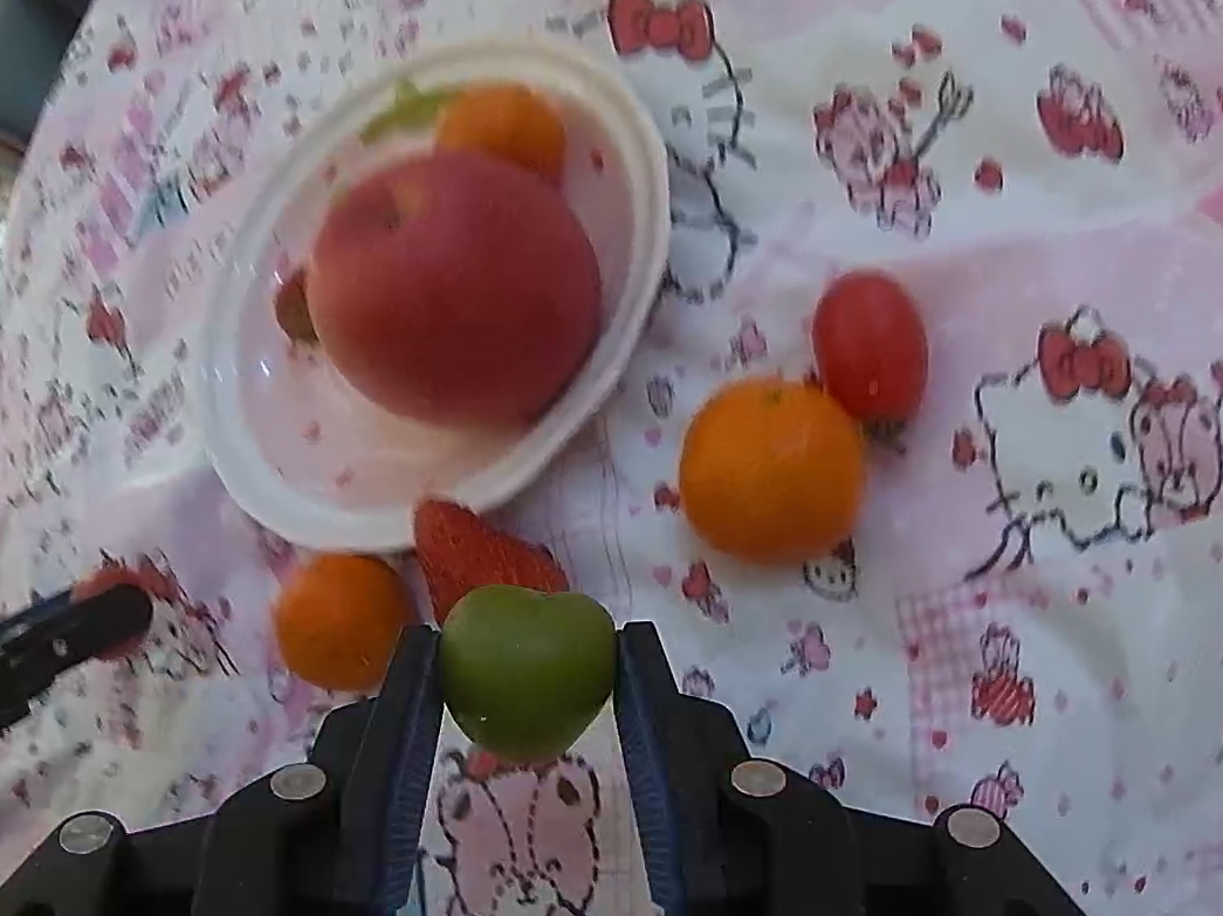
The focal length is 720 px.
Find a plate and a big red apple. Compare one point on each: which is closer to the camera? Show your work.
Plate: pixel (318, 463), depth ~ 25.4 cm
Big red apple: pixel (454, 279), depth ~ 17.3 cm
Compare the depths: 17.3 < 25.4
Answer: big red apple
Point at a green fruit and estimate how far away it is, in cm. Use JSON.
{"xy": [527, 665], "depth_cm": 11.1}
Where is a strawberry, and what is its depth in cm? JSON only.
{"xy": [461, 553], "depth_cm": 17.9}
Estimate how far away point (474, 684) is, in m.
0.112
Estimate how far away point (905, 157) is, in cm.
17.1
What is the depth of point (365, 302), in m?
0.176
